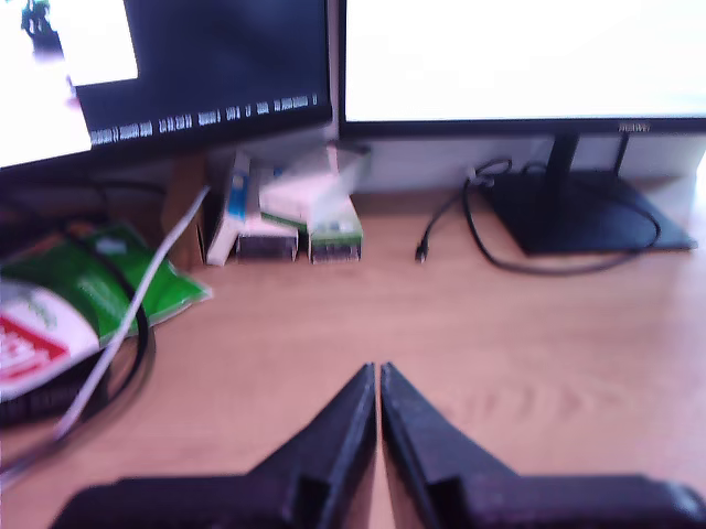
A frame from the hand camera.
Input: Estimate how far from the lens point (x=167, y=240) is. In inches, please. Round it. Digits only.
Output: 15
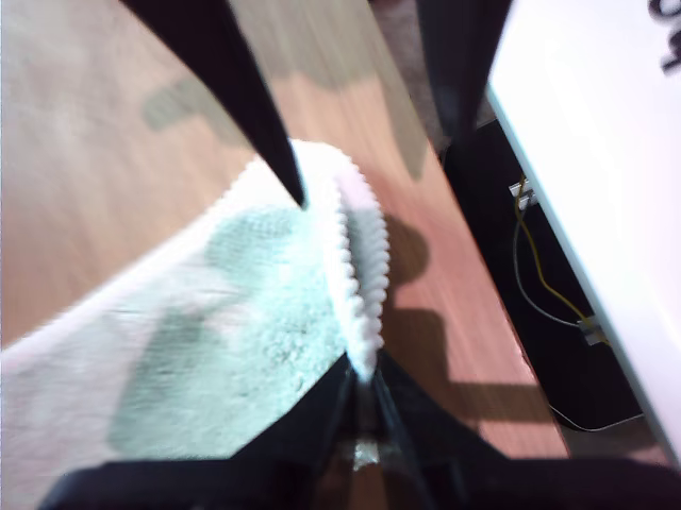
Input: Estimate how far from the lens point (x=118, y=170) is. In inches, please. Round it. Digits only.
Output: 9
